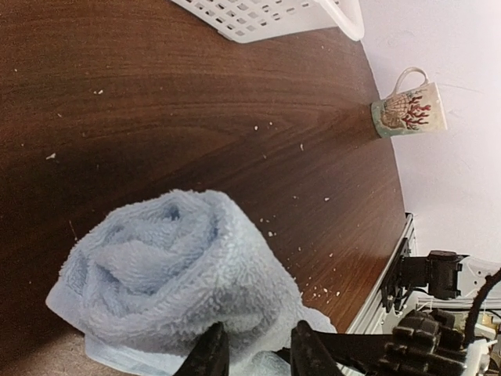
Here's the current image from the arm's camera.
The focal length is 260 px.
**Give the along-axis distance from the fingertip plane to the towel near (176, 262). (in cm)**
0.9 centimeters.

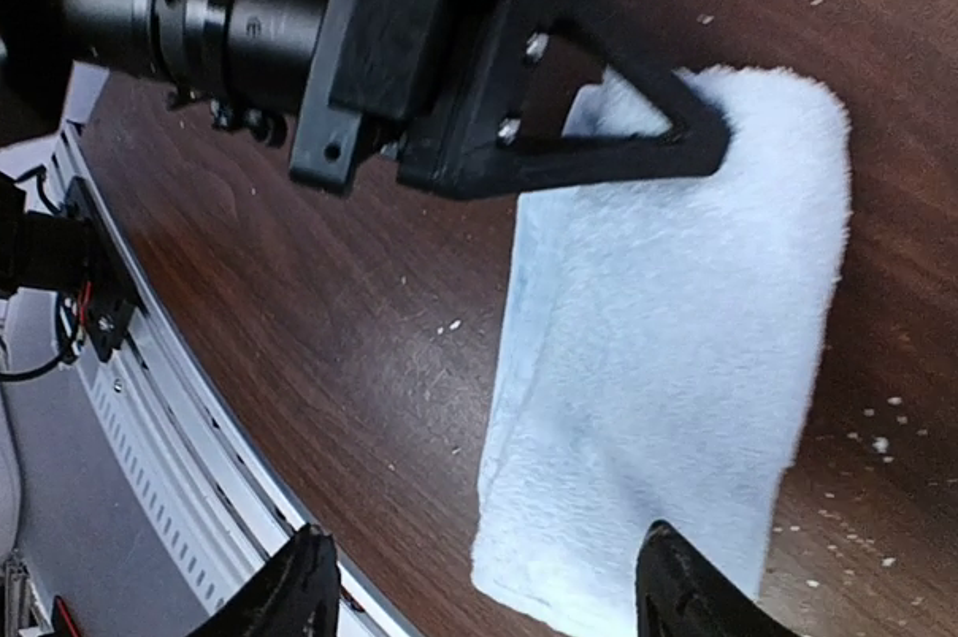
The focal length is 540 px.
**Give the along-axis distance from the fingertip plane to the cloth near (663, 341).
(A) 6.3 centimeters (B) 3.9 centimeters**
(A) 6.3 centimeters

